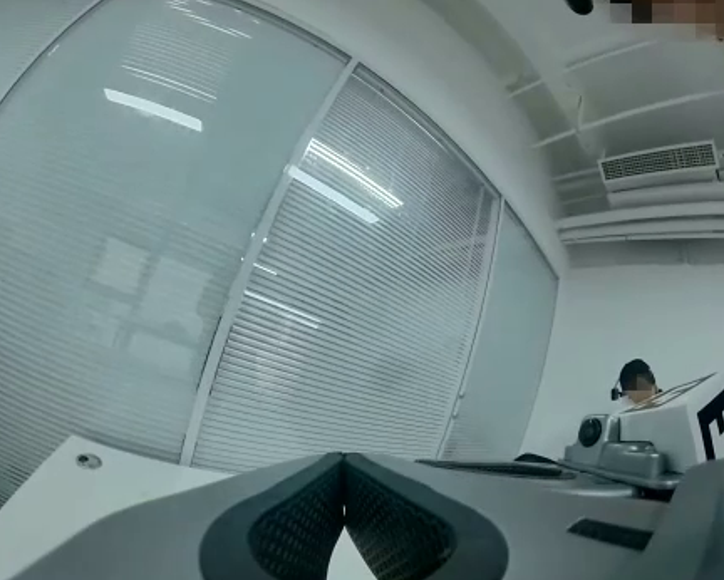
Need depth of the surface at (347, 136) from the camera. Answer in a sentence. The depth of the surface at (347, 136) is 894mm.
Which one's nearer, the surface at (200, 346) or the surface at (461, 233)? Answer in a sentence. Depth-wise, of the surface at (200, 346) and the surface at (461, 233), the nearer is the surface at (200, 346).
Depth reading at the surface at (242, 290)? Answer in a sentence. The surface at (242, 290) lies at roughly 659mm from the camera.
